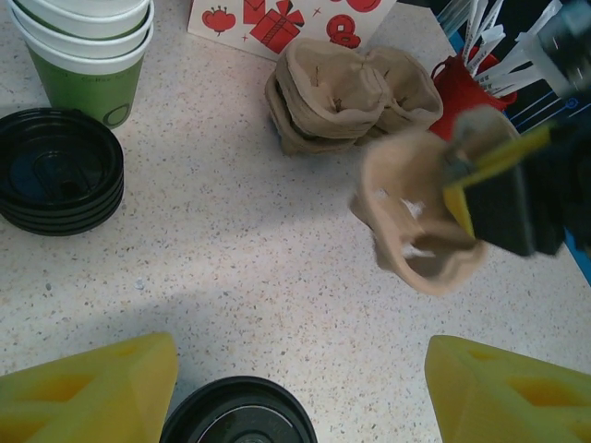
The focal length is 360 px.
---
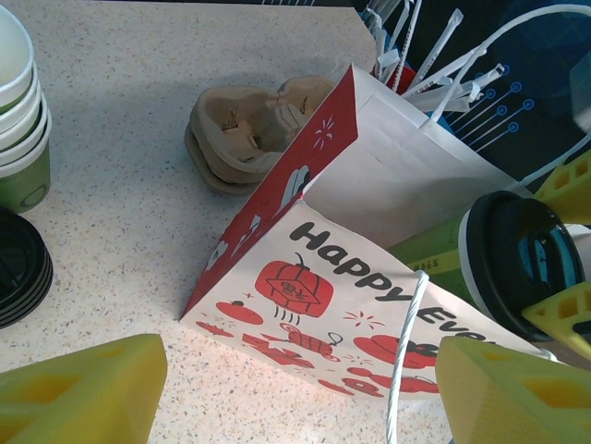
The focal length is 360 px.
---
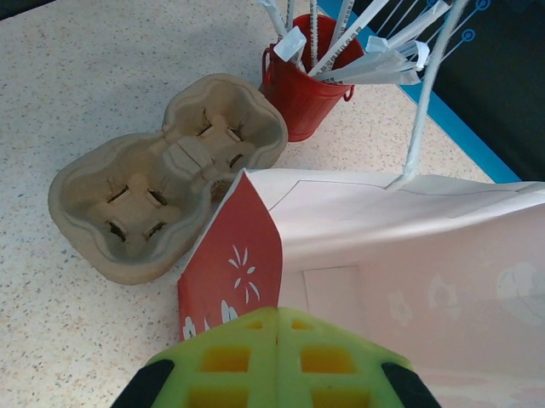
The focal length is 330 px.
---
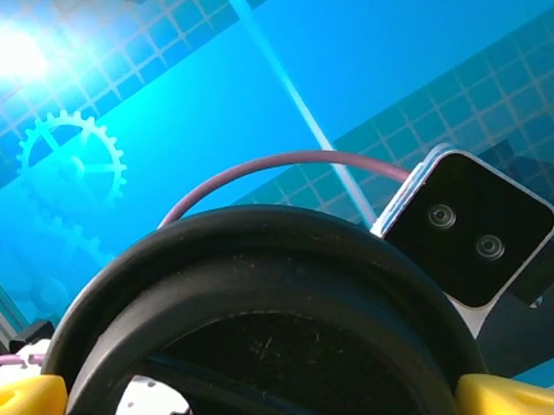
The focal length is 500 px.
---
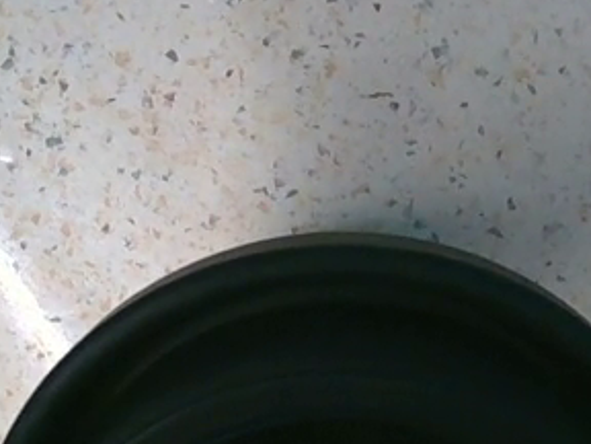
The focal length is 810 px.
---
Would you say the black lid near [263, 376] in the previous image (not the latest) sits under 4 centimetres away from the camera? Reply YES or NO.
NO
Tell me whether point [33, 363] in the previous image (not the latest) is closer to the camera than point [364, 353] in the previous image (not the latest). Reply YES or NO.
NO
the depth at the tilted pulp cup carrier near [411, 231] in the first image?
26.7 centimetres
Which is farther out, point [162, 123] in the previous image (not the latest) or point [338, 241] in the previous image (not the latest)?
Point [162, 123] in the previous image (not the latest)
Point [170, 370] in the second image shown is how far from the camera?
33.7 centimetres
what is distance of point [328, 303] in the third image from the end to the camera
32.5 centimetres
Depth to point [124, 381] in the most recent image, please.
9.0 centimetres
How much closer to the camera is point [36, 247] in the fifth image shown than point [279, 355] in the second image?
13.4 centimetres
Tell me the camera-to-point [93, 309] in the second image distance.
33.0 centimetres
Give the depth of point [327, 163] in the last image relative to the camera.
19.4 centimetres
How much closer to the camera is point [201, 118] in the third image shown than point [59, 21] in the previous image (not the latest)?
30.6 centimetres
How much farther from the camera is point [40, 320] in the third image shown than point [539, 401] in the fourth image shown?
20.8 centimetres
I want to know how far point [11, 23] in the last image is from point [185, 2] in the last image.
4.1 centimetres
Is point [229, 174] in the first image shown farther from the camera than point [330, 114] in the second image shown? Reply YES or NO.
YES
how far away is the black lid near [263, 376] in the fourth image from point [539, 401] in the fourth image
4.3 centimetres
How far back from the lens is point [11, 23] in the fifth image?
19.4 centimetres
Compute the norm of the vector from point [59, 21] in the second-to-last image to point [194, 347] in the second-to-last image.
66.8 centimetres
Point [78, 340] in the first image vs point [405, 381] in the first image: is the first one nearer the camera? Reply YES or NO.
YES
